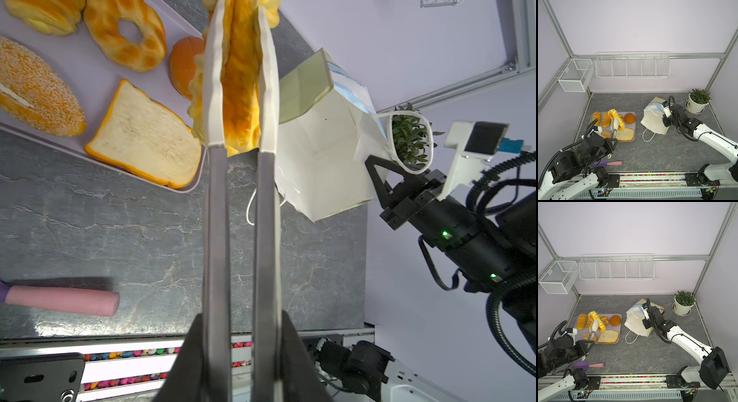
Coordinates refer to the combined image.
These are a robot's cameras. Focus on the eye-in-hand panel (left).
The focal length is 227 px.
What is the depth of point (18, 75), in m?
0.214
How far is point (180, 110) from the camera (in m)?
0.370
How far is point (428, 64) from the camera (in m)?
0.695
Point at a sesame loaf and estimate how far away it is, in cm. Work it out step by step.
Location: (18, 83)
Opposite edges: (2, 110), (40, 58)
Span in the image = sqrt((40 - 2)^2 + (110 - 58)^2) = 64 px
Physical span ≈ 6.0 cm
Depth = focal length * physical span / span in the image = 227 * 6.0 / 64 = 21.3 cm
